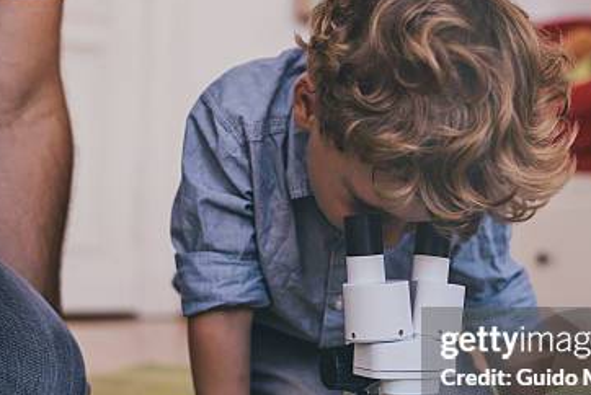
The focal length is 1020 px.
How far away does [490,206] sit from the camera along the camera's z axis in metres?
0.73

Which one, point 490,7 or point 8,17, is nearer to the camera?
point 490,7

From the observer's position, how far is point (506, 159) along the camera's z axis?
0.71m

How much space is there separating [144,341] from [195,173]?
1320 millimetres

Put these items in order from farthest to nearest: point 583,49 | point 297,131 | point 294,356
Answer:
point 583,49, point 294,356, point 297,131

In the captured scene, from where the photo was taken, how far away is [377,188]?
72cm

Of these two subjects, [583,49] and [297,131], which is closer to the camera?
[297,131]

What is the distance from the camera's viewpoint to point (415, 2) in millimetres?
705

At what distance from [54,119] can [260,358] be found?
1.02ft

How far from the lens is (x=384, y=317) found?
669mm

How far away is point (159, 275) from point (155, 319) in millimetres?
116

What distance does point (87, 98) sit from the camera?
265cm

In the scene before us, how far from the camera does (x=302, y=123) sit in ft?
2.74

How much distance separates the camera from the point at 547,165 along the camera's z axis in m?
0.73

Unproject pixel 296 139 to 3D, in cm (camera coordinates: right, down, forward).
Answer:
(0, -5, 86)

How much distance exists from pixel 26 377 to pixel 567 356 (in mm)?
428

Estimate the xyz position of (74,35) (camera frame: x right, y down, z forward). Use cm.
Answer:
(-56, -41, 264)

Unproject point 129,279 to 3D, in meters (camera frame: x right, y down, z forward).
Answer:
(-0.43, 0.22, 2.68)

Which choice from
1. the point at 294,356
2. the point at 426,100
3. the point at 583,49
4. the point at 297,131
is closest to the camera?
the point at 426,100

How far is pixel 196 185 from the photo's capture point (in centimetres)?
89

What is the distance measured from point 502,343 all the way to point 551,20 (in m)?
2.25

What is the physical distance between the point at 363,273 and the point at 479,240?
29cm

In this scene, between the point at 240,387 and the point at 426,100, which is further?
the point at 240,387
